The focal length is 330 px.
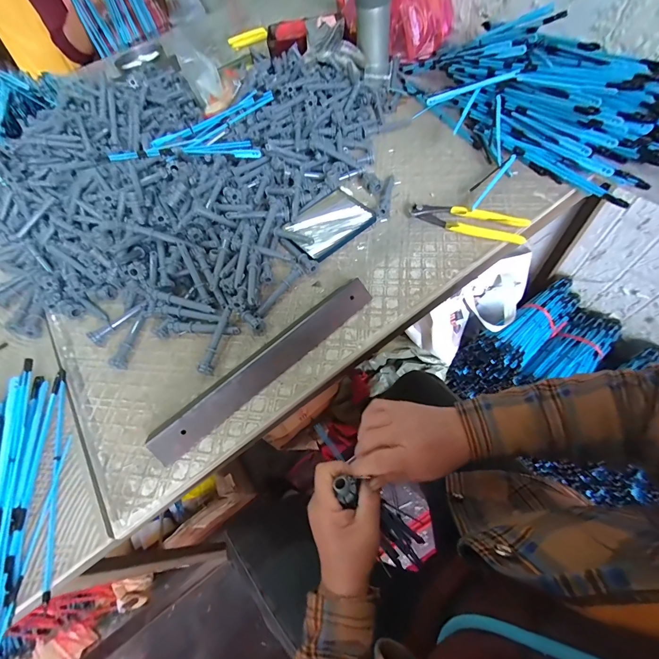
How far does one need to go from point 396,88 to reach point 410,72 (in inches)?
2.28

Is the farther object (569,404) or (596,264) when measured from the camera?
(596,264)

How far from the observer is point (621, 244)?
2.357 ft

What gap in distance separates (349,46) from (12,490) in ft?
2.898

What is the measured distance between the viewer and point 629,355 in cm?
82.0

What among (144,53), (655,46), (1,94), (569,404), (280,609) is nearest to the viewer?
(569,404)

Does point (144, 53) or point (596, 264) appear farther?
point (144, 53)

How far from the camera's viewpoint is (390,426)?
32.3 cm

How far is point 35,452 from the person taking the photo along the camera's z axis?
38.4 cm

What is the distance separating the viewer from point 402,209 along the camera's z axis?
526mm

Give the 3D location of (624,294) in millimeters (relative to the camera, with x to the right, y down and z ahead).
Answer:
(675, -79, 756)

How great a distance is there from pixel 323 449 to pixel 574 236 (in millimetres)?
912

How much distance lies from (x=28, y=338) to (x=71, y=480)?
243mm

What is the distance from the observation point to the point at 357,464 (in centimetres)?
32.4

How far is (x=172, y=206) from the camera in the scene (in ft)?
1.654

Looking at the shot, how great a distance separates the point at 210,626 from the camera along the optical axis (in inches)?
35.07

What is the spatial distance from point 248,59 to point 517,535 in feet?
3.210

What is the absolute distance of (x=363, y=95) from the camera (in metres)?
0.672

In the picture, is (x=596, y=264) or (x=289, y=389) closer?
(x=289, y=389)

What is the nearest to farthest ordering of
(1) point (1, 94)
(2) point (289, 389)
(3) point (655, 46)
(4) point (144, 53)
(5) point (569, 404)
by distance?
(5) point (569, 404), (2) point (289, 389), (3) point (655, 46), (1) point (1, 94), (4) point (144, 53)

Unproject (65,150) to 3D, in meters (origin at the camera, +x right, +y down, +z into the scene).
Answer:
(-0.489, -0.331, 0.613)

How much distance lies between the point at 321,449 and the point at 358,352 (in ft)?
2.501

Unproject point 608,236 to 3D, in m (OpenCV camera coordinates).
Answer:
(0.621, -0.208, 0.736)
